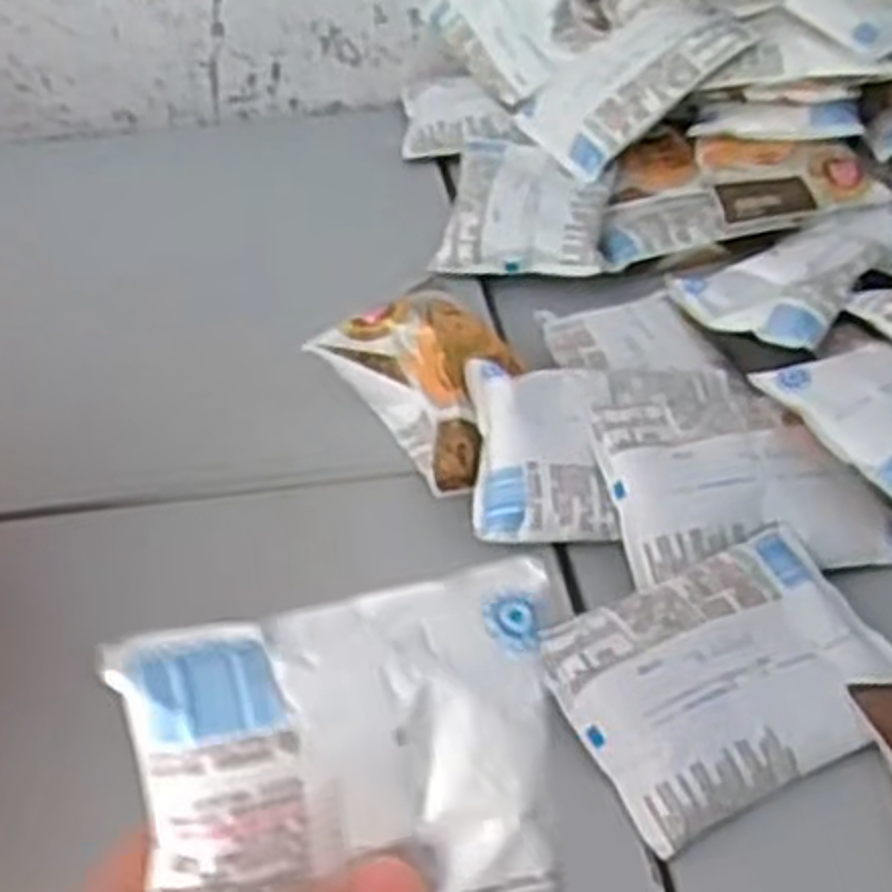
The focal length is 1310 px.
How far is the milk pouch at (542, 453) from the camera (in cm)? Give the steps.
Edge pixels: (541, 370), (541, 545)
Actual span ≈ 7.8 cm
Span in pixels = 545 - 370 = 175 px
Distance from the camera = focal length * actual span / span in pixels = 1310 * 7.8 / 175 = 58.4 cm
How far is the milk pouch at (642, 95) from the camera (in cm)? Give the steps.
Edge pixels: (553, 157), (723, 11)
Actual span ≈ 13.7 cm
Span in pixels = sqrt((723 - 553)^2 + (157 - 11)^2) = 224 px
Distance from the camera = focal length * actual span / span in pixels = 1310 * 13.7 / 224 = 80.1 cm
